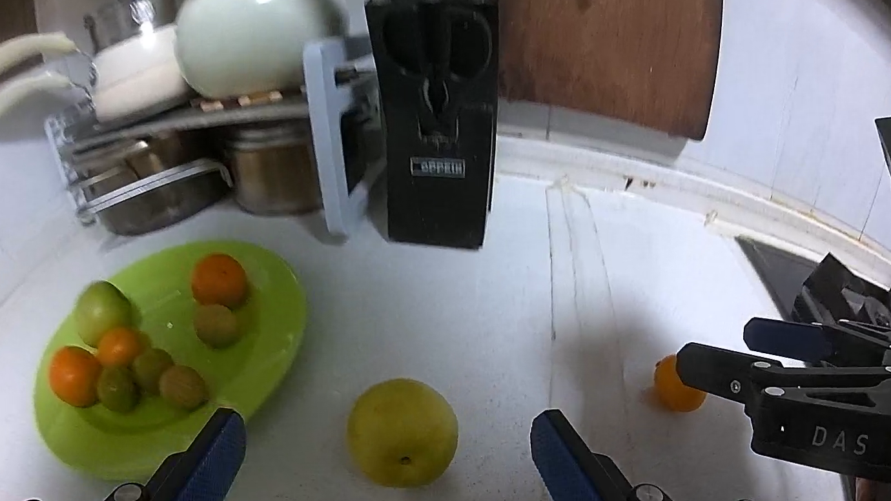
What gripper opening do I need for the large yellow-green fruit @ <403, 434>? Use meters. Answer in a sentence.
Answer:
For the large yellow-green fruit @ <403, 434>, the width is 0.049 metres.
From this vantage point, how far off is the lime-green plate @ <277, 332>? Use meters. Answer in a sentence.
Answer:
The lime-green plate @ <277, 332> is at a depth of 0.240 metres.
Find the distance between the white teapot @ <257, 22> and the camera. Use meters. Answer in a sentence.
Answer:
The range from the camera to the white teapot @ <257, 22> is 0.226 metres.
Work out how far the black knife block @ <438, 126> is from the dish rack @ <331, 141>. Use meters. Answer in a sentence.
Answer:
Going straight from the black knife block @ <438, 126> to the dish rack @ <331, 141> covers 0.079 metres.
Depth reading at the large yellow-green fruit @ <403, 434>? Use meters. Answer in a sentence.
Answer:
The distance from the camera to the large yellow-green fruit @ <403, 434> comes out to 0.156 metres.
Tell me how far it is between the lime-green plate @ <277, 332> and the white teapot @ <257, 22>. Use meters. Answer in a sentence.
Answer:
The straight-line distance between the lime-green plate @ <277, 332> and the white teapot @ <257, 22> is 0.226 metres.
